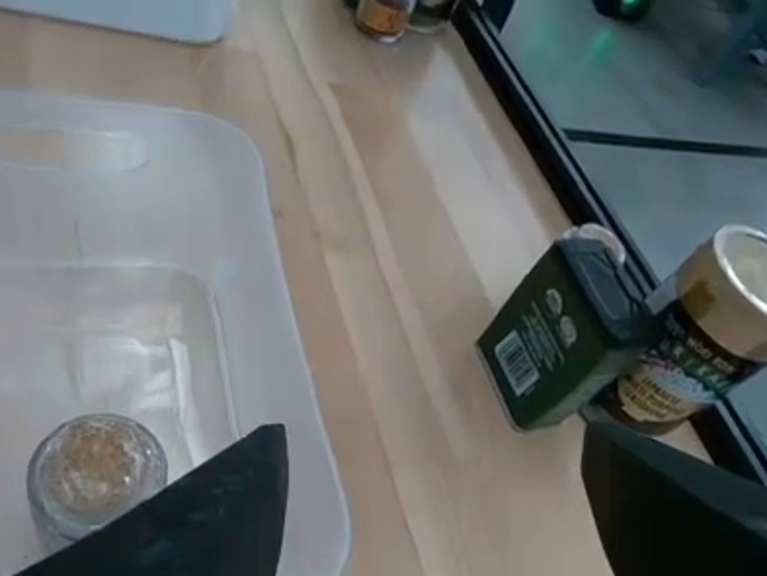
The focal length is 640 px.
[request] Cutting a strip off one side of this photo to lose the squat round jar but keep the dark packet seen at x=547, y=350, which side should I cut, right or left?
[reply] left
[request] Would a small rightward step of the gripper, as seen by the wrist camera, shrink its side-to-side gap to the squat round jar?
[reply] no
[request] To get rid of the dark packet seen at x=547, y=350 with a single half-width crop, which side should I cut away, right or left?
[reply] right
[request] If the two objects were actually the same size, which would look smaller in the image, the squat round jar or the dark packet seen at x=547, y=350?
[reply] the dark packet
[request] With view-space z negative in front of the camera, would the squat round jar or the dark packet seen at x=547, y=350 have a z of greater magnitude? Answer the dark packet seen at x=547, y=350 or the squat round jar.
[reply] the dark packet
